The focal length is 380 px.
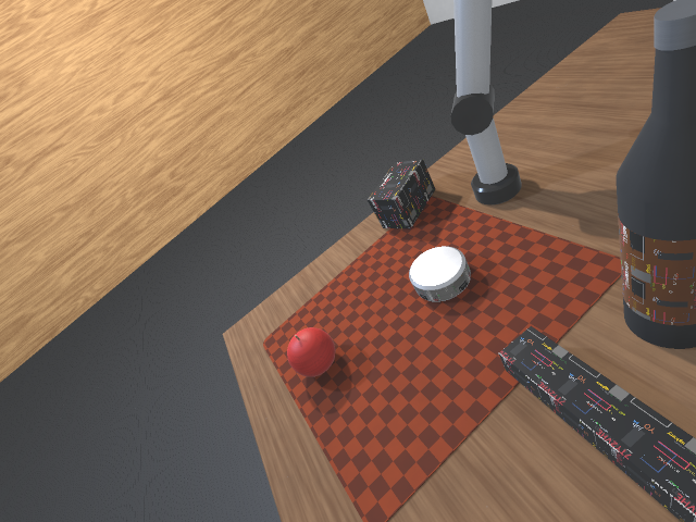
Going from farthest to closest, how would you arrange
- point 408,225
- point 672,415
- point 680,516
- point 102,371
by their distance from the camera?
point 102,371, point 408,225, point 672,415, point 680,516

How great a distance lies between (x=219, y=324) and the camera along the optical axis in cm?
196.2

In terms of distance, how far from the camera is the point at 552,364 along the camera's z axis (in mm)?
369

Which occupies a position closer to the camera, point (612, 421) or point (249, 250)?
point (612, 421)

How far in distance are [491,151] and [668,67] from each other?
356 mm

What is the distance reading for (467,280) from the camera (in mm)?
530

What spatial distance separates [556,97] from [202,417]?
1613mm

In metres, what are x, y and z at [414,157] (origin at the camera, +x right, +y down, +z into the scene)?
(0.393, -0.610, 2.204)

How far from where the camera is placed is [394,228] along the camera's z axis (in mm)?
716

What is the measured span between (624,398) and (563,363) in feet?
0.178

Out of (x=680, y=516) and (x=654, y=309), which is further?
(x=654, y=309)

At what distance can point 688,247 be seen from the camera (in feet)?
0.921

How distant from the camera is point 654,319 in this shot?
0.351 m

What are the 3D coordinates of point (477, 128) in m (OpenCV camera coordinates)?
(0.189, -0.192, 0.546)

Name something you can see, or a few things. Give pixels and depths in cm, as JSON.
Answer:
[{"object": "can", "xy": [439, 274], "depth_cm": 53.0}, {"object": "box", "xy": [402, 195], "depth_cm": 66.2}]

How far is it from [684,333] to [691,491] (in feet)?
0.468

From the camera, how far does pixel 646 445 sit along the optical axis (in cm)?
29.4

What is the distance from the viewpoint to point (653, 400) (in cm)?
34.5
